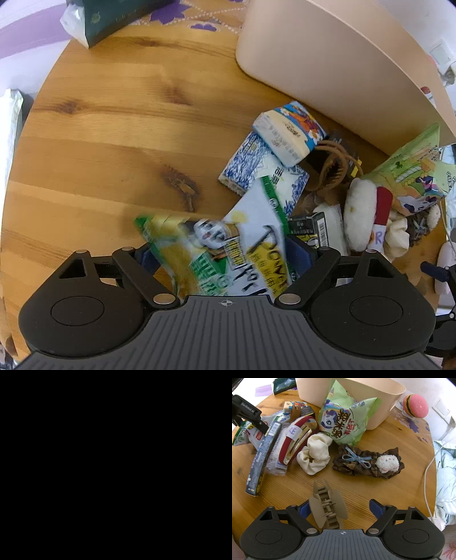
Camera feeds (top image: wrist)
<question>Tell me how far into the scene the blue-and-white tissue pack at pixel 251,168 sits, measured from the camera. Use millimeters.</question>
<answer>It's roughly 163 millimeters from the lens.</answer>
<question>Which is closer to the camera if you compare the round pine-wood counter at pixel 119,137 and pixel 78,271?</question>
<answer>That's pixel 78,271.</answer>
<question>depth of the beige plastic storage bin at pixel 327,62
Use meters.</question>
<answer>Its depth is about 0.134 meters.</answer>
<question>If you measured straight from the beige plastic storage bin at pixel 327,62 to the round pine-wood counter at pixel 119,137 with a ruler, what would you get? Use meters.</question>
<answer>Best guess: 0.182 meters.</answer>
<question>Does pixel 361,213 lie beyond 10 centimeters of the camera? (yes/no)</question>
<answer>Yes</answer>
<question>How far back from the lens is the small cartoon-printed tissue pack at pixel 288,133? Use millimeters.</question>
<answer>Around 157 millimeters.</answer>
